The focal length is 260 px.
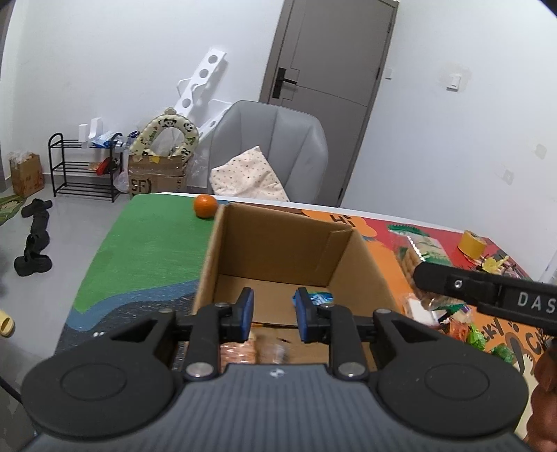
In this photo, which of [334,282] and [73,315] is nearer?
[73,315]

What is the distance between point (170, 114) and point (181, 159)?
1.014 ft

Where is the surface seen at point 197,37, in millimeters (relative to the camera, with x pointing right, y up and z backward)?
(-543, 1350, -1354)

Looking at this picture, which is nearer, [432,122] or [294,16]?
[432,122]

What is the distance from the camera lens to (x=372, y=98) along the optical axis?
1.79m

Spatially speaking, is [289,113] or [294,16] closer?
[289,113]

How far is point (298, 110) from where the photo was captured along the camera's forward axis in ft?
5.87

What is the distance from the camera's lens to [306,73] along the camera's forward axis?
5.369 ft

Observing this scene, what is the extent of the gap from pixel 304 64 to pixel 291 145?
1033mm

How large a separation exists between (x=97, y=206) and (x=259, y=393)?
2.09 meters

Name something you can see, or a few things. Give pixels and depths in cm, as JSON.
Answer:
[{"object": "colourful tabletop", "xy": [146, 240], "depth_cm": 35.1}]

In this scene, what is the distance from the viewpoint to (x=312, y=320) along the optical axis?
0.10 meters

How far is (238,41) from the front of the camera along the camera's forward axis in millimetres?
1434

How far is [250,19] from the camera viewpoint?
135.0 cm

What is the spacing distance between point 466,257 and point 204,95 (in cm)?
179.0

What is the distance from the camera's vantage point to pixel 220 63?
59.11 inches

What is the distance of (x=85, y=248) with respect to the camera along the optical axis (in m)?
1.26

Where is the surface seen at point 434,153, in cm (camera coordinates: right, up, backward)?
(87.1, 43.4, -118.8)
